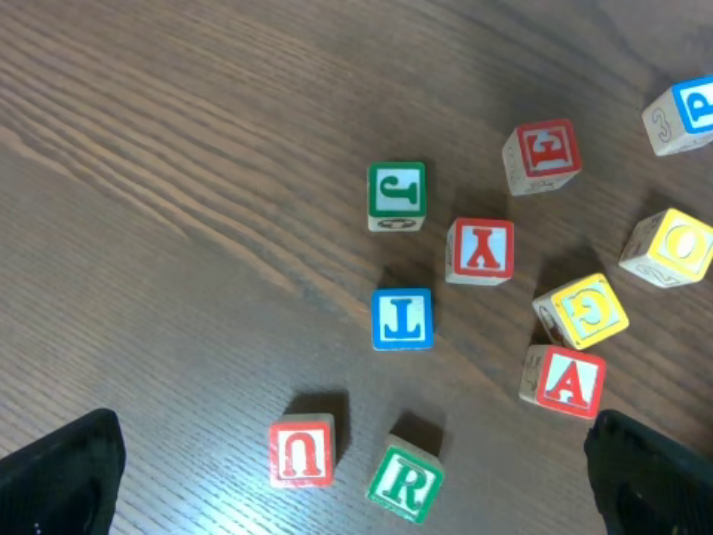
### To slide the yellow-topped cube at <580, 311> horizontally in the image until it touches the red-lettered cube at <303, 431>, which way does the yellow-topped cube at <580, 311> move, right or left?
Left.

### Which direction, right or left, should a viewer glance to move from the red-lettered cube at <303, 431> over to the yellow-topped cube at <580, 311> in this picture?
Right.

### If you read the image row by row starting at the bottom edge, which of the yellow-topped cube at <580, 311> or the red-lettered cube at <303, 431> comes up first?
The red-lettered cube.

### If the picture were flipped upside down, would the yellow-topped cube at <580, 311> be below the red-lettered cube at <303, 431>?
Yes.

